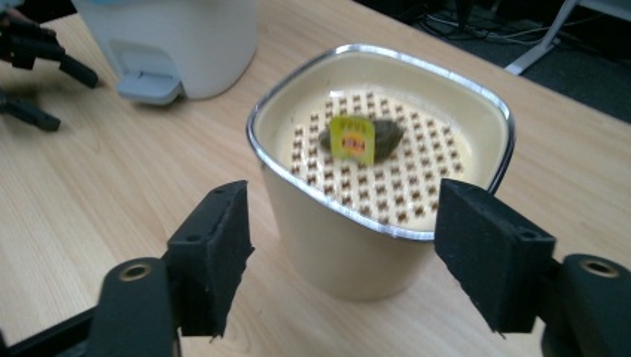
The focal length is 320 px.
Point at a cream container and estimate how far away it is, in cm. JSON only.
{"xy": [366, 229], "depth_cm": 16.5}
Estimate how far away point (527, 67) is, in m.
1.606
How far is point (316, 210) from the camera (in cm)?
17.4
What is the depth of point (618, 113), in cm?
143.7
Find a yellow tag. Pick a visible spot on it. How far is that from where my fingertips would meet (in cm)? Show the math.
Where the fingertips would meet: pixel (340, 197), depth ~ 11.2 cm
Yellow tag: pixel (351, 130), depth ~ 19.1 cm
Ahead = object depth - fingertip depth = 19.1 - 11.2 = 7.9 cm
Right of the fingertips ~ 1.3 cm
Down from the fingertips ~ -3.5 cm
Distance = sqrt(ahead**2 + right**2 + down**2) = sqrt(7.9**2 + 1.3**2 + (-3.5)**2) = 8.7 cm
